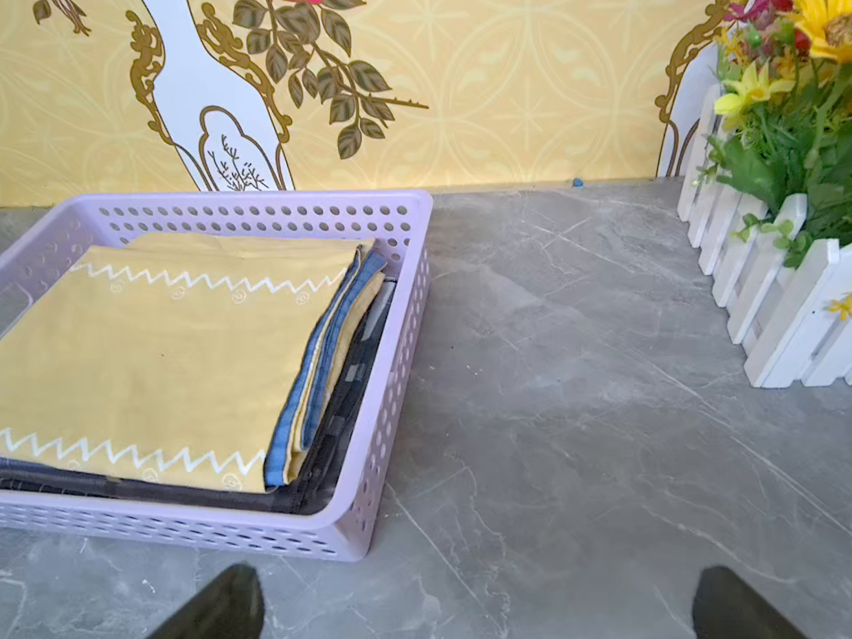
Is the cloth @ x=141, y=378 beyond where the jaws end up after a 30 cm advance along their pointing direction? nope
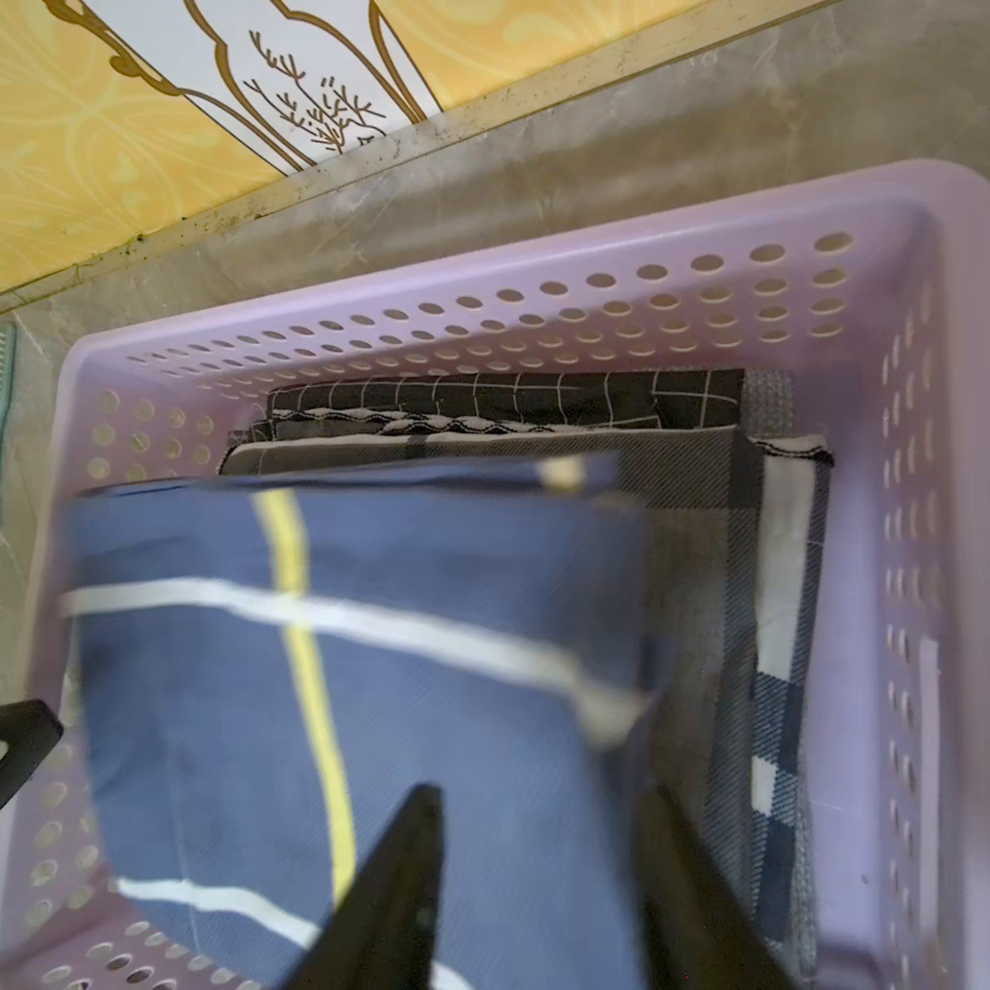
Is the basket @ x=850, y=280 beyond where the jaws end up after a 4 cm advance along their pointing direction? yep
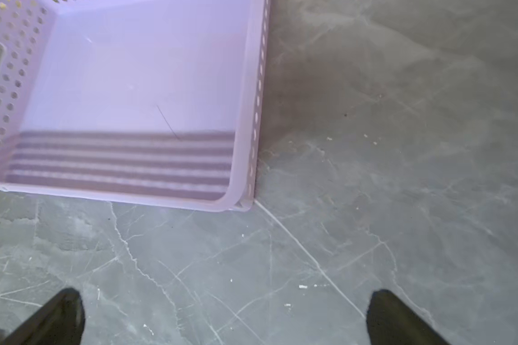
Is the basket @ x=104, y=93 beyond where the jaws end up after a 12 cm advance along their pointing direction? yep
